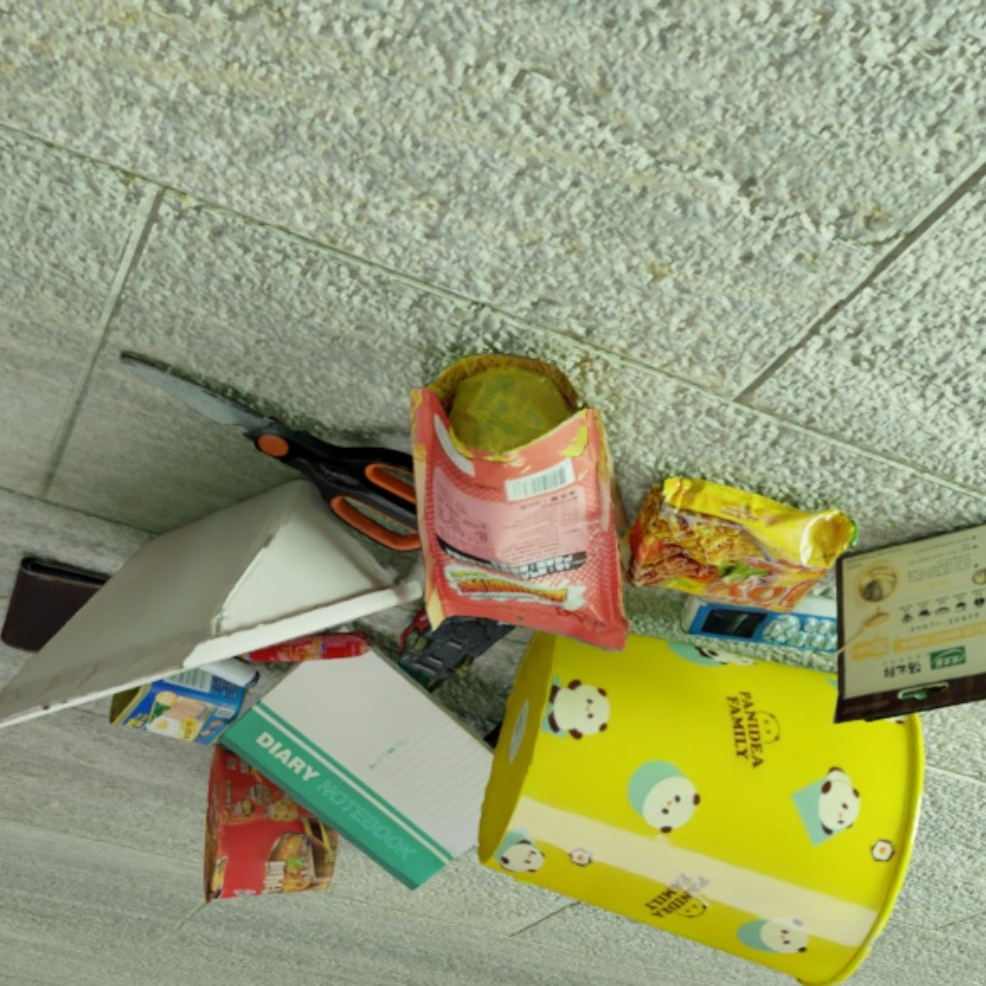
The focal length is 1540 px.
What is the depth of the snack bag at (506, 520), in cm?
90.1
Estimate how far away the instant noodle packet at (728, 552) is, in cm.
96.6
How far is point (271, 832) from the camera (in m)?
1.32
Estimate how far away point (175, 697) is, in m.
1.19
